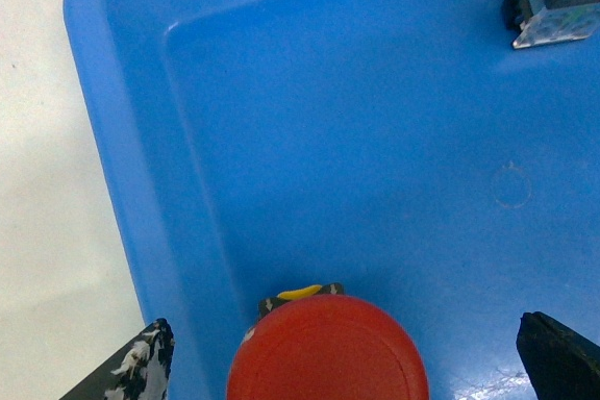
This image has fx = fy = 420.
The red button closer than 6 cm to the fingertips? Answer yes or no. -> Yes
